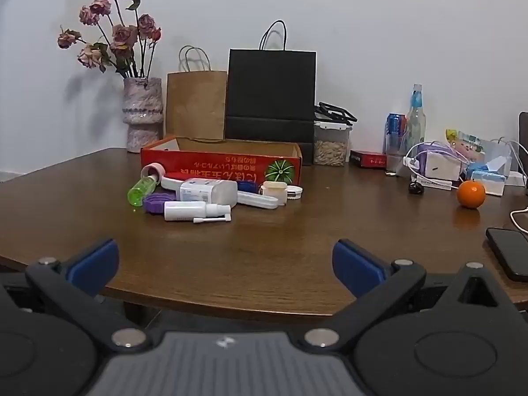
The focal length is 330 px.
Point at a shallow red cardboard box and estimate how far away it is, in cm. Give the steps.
Location: (185, 158)
Edge pixels: (140, 156), (301, 165)
Span in the image = sqrt((301 - 140)^2 + (165 - 156)^2) = 161 px
Physical span ≈ 32.7 cm
Distance = focal length * physical span / span in the image = 330 * 32.7 / 161 = 67.0 cm
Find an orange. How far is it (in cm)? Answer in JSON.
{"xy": [472, 192], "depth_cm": 52.4}
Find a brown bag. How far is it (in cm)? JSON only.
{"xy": [195, 109], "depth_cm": 101.1}
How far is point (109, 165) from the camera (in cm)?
83.6
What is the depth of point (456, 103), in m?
0.901
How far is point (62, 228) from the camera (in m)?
0.426
